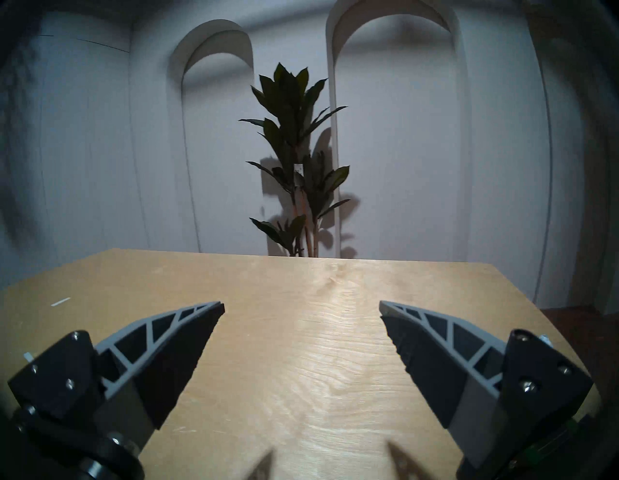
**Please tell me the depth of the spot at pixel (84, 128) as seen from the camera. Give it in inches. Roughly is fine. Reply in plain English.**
The spot at pixel (84, 128) sits 55 inches from the camera.

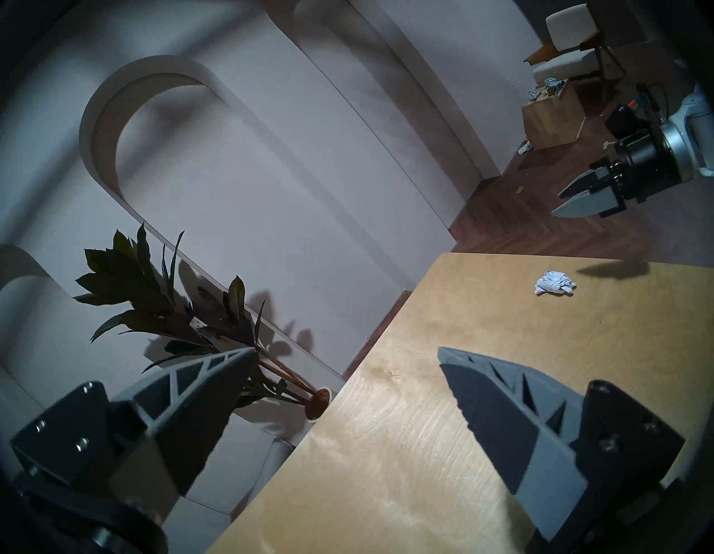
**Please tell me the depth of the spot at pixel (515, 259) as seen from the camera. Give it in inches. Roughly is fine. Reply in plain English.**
The spot at pixel (515, 259) sits 20 inches from the camera.

